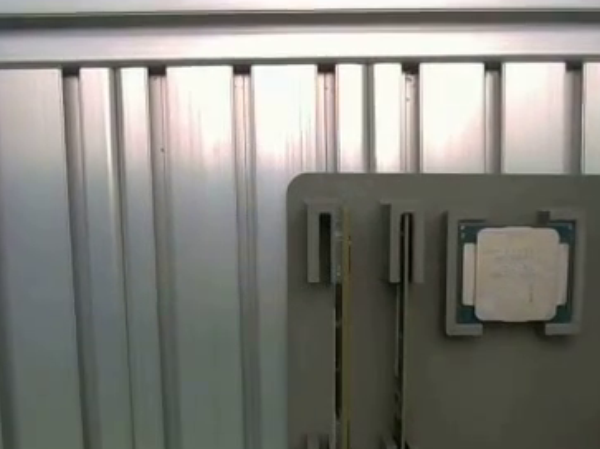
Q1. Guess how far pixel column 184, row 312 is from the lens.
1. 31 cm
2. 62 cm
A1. 1. 31 cm

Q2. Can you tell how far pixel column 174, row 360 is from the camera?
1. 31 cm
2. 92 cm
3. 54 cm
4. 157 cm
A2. 1. 31 cm

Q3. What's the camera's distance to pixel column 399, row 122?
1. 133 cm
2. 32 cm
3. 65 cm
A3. 2. 32 cm

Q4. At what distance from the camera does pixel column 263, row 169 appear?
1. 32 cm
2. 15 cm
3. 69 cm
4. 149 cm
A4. 1. 32 cm

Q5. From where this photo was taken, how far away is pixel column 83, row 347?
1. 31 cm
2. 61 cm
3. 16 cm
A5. 1. 31 cm

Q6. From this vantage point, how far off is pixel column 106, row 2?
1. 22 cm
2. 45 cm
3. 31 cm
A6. 3. 31 cm

